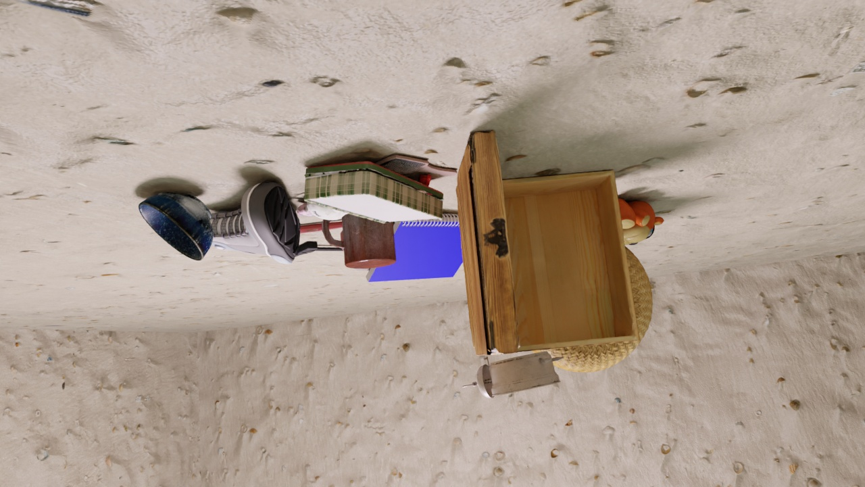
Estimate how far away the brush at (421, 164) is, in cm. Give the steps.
Edges: (376, 162), (456, 172)
Real size parallel to the image plane ≈ 11.3 cm
Size in pixels = √((456 − 376)² + (172 − 162)²) = 81 px
Focal length ≈ 620 px
Distance from the camera = focal length × real size / size in pixels = 620 × 11.3 / 81 = 86.5 cm
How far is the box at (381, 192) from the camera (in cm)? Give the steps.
Edges: (304, 188), (442, 195)
Real size parallel to the image plane ≈ 19.7 cm
Size in pixels = √((442 − 304)² + (195 − 188)²) = 138 px
Distance from the camera = focal length × real size / size in pixels = 620 × 19.7 / 138 = 88.5 cm
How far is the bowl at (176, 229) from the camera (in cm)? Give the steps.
Edges: (147, 198), (208, 251)
Real size parallel to the image plane ≈ 11.6 cm
Size in pixels = √((208 − 147)² + (251 − 198)²) = 81 px
Distance from the camera = focal length × real size / size in pixels = 620 × 11.6 / 81 = 88.8 cm
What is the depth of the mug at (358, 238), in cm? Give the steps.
Edges: (322, 232), (394, 232)
Real size parallel to the image plane ≈ 12.1 cm
Size in pixels = 394 − 322 = 72 px
Distance from the camera = focal length × real size / size in pixels = 620 × 12.1 / 72 = 104.2 cm
